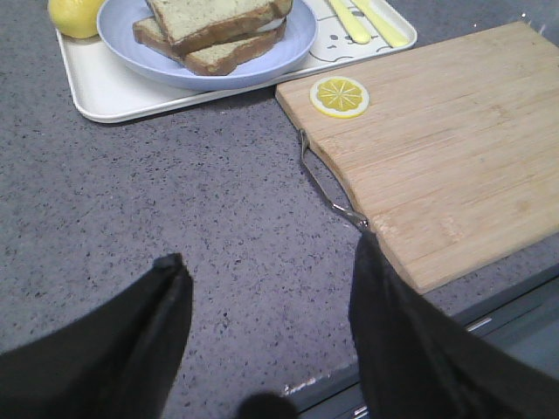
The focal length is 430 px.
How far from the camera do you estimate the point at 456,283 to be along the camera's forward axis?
322 millimetres

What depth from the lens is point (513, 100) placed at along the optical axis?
0.43 m

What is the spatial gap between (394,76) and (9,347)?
1.314ft

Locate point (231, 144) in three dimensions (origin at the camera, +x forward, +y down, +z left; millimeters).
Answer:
(394, -42, 44)

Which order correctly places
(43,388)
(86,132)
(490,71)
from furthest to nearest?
1. (490,71)
2. (86,132)
3. (43,388)

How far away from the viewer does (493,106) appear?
422 millimetres

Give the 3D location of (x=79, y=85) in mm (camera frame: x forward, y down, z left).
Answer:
(426, -104, 198)

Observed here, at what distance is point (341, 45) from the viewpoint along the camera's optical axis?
1.631 ft

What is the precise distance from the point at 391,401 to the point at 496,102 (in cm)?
40.6

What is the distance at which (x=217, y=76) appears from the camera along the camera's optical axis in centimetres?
41.2

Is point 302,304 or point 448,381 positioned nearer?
point 448,381

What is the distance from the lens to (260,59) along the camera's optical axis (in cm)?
45.5

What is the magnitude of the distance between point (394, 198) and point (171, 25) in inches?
10.25

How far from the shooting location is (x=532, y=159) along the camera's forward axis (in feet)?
1.25

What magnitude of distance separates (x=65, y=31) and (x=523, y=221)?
468 mm

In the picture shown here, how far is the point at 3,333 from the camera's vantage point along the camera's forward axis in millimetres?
276

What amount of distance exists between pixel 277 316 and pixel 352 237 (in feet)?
0.29

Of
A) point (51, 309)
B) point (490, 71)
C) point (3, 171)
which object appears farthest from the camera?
point (490, 71)

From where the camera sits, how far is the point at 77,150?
0.38 m

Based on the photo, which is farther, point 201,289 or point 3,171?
point 3,171

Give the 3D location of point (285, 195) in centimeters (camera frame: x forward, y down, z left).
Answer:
(36.0, 0.5, -0.4)

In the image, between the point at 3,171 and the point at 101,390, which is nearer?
the point at 101,390

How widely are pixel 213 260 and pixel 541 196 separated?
0.893 feet
